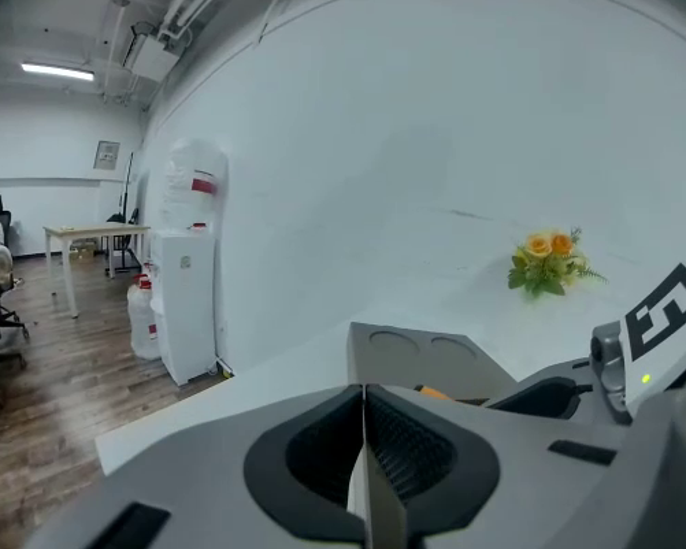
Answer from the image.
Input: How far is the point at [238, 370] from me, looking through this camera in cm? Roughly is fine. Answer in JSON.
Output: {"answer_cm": 105}
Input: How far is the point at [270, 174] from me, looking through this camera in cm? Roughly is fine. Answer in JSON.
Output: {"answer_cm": 78}
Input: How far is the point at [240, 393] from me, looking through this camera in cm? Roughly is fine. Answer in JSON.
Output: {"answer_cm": 20}
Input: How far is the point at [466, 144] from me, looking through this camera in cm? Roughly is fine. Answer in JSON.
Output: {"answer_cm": 41}
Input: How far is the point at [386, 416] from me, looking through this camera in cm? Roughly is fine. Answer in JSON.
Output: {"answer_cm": 8}
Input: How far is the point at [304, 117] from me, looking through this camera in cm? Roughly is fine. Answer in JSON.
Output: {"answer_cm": 67}
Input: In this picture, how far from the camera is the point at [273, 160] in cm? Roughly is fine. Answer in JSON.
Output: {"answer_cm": 77}
